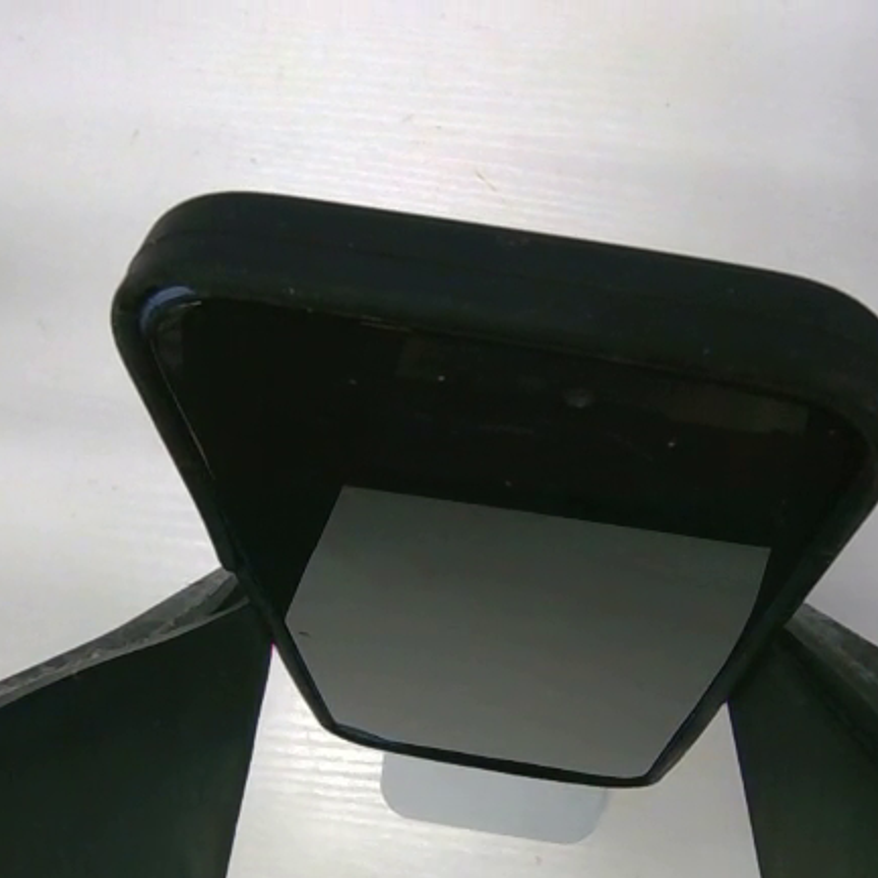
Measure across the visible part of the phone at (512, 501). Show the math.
Actual span ~ 7.2 cm
Edge pixels: (166, 447), (835, 552)
Apparent span = sqrt((835 - 166)**2 + (552 - 447)**2) = 677 px
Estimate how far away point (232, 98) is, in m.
0.273
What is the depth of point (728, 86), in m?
0.263
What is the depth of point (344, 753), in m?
0.270
